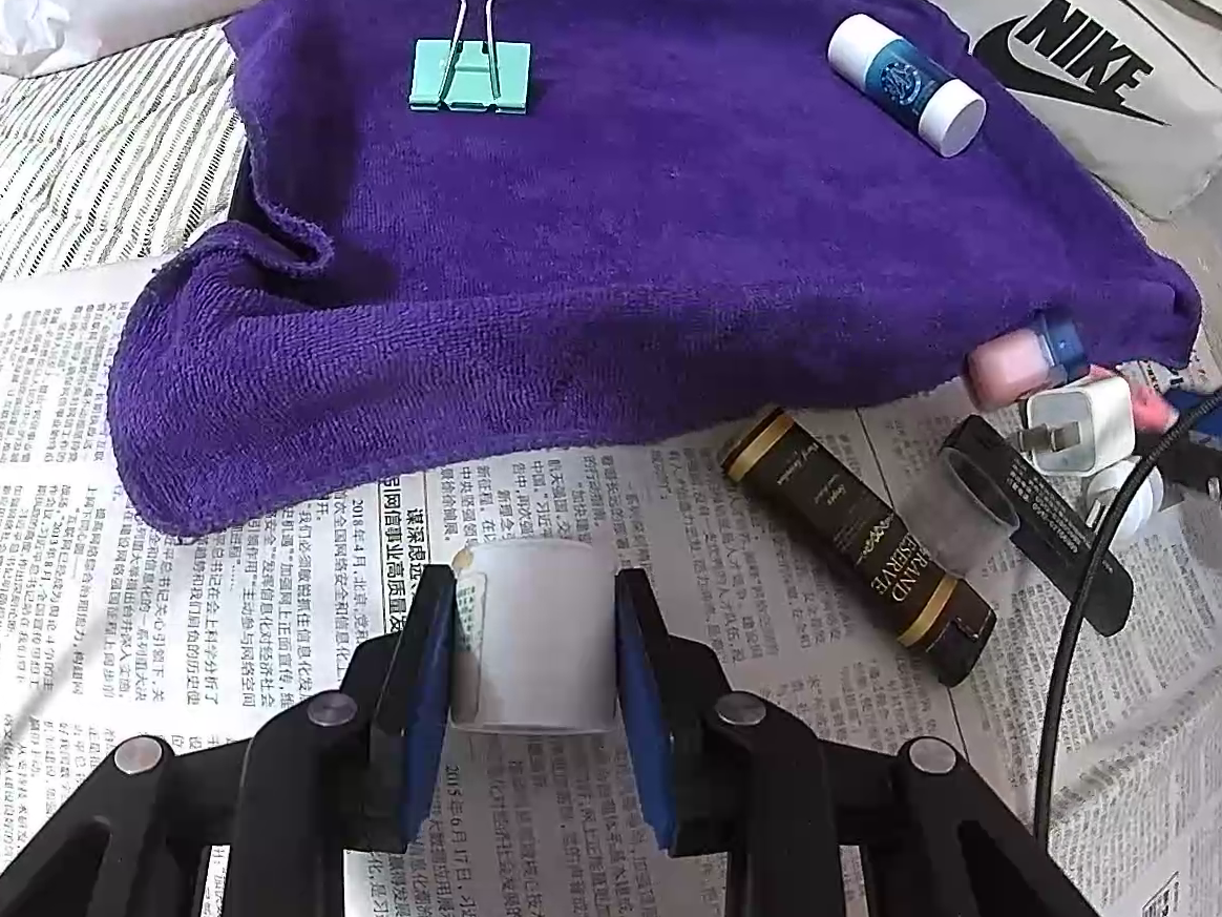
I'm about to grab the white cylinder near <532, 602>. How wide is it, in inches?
1.0 in
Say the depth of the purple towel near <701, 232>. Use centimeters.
18.1 cm
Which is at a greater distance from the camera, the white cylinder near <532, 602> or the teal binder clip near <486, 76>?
the teal binder clip
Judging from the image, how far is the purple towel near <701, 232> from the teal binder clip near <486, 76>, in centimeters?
9.5 cm
